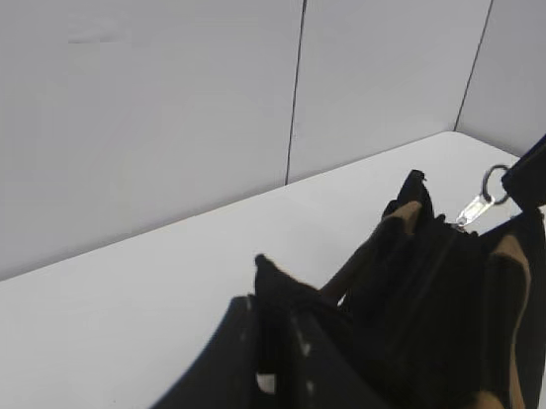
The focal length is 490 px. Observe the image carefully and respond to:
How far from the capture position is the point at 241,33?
53.9 centimetres

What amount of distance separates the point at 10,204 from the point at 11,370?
6.10 inches

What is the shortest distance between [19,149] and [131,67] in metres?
0.13

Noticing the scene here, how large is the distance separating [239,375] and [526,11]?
83.7 cm

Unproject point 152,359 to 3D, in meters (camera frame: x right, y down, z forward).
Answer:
(-0.105, 0.136, 0.426)

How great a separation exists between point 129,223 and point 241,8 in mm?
273

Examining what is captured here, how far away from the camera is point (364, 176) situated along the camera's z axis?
2.377ft

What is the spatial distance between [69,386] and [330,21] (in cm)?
49.8

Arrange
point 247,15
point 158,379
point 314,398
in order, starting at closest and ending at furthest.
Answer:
point 314,398
point 158,379
point 247,15

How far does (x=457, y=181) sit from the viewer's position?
71.3 centimetres

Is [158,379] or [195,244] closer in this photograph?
[158,379]

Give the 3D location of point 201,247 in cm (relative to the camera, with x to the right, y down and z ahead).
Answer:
(-8.4, 5.1, 56.8)

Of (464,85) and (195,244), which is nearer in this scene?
(195,244)

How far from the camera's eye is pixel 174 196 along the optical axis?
1.918 feet

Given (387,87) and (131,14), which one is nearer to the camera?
(131,14)

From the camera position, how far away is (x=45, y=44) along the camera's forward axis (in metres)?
0.42

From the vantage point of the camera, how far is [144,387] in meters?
0.40

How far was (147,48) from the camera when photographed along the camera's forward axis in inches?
18.98

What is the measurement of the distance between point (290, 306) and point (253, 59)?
1.622 feet

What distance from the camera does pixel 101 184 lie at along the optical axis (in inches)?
20.41

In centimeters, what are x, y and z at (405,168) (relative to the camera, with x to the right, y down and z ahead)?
(20.0, -5.5, 74.6)

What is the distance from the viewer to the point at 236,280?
0.52 meters

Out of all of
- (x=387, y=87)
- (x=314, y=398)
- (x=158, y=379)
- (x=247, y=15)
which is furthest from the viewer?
(x=387, y=87)
